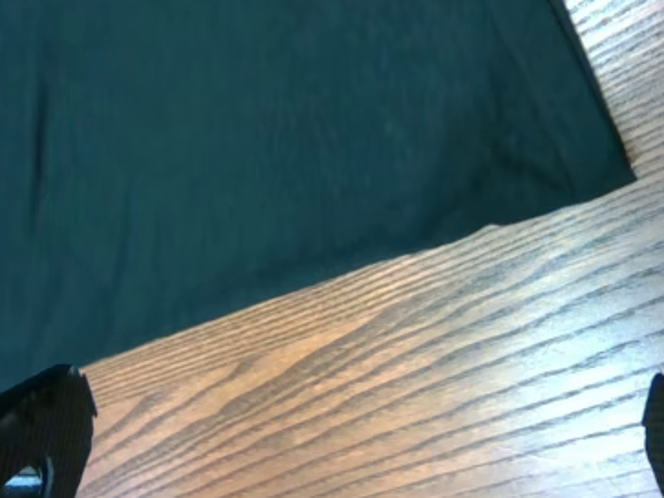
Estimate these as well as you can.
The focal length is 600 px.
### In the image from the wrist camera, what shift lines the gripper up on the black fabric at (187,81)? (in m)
0.075 m to the left and 0.008 m up

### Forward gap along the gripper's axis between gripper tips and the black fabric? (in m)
0.167 m

